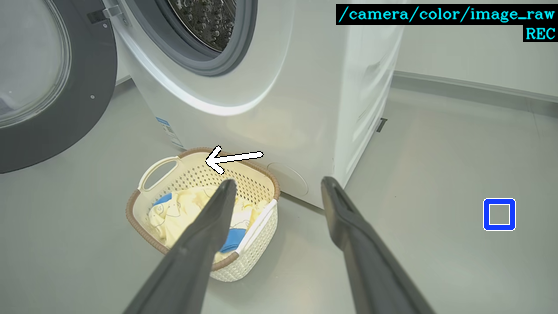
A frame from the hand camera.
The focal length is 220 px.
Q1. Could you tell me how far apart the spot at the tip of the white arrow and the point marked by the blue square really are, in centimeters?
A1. 69.0 cm

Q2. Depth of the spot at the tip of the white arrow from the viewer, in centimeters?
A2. 54.9 cm

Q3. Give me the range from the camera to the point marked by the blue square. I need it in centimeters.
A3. 47.1 cm

